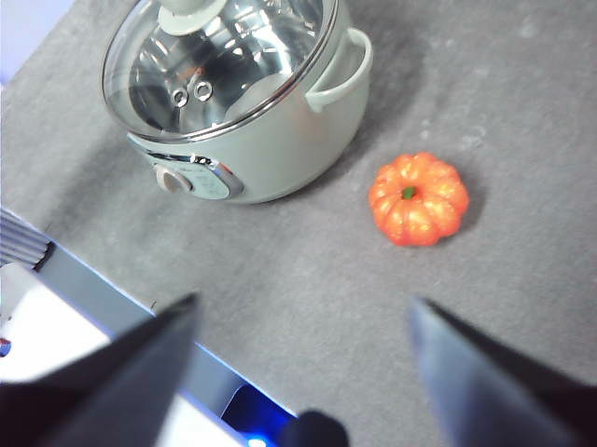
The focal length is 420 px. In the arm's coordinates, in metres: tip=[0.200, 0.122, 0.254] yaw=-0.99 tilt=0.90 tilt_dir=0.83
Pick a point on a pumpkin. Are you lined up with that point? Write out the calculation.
Pumpkin: at (420, 200)
Where the gripper would land if lowered vertically: (392, 391)
Gap right in the picture ~ 0.041 m
Gap up in the picture ~ 0.139 m
Picture right, in the arm's axes = (cos(yaw), sin(yaw)) = (cos(-0.99), sin(-0.99)) = (0.549, -0.836)
Picture up, in the arm's axes = (-sin(yaw), cos(yaw)) = (0.836, 0.549)
Move = gap right * picture right + gap up * picture up = 0.041 * (0.549, -0.836) + 0.139 * (0.836, 0.549) = (0.139, 0.042) m
New position = tip + move = (0.200, 0.122) + (0.139, 0.042) = (0.339, 0.164) m
Length of the move = sqrt(0.139**2 + 0.042**2) = 0.145 m
Lined up (within 0.02 m)? 0.145 >= 0.02, so no
